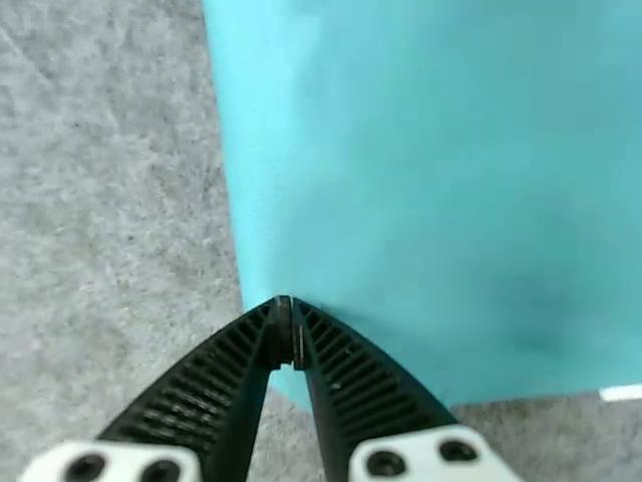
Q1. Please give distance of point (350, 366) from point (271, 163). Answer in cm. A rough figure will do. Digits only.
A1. 7

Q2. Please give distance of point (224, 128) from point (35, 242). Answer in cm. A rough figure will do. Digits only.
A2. 7

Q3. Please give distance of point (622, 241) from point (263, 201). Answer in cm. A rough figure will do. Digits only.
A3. 11

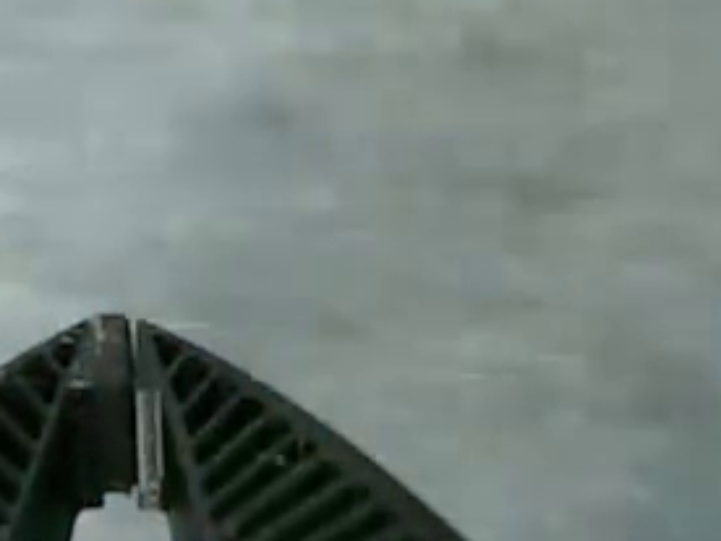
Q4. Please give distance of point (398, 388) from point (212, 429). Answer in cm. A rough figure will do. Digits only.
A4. 5

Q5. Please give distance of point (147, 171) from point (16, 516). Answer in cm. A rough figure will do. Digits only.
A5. 5

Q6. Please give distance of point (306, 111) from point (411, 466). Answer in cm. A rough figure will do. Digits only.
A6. 5

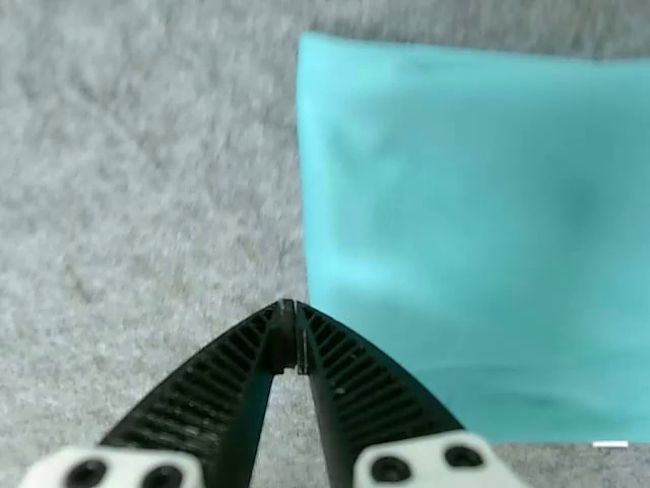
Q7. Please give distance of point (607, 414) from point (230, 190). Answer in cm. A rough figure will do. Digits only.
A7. 19

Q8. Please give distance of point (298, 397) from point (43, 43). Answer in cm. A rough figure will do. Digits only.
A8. 16

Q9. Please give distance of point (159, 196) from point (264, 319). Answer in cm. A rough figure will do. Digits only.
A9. 7

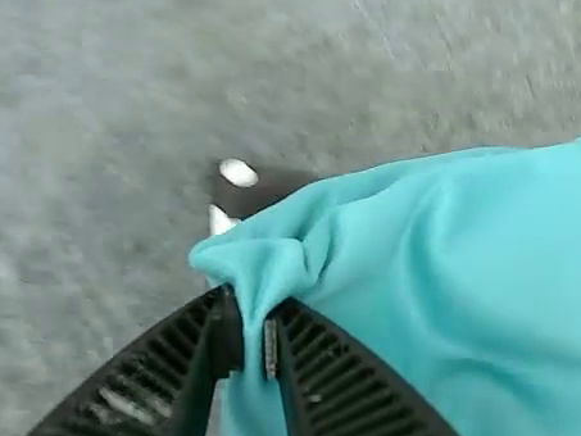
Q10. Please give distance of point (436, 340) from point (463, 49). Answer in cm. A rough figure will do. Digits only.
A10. 19

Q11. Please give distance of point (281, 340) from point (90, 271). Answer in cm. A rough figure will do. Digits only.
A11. 13

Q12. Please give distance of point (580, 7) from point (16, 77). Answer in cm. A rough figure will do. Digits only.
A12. 32

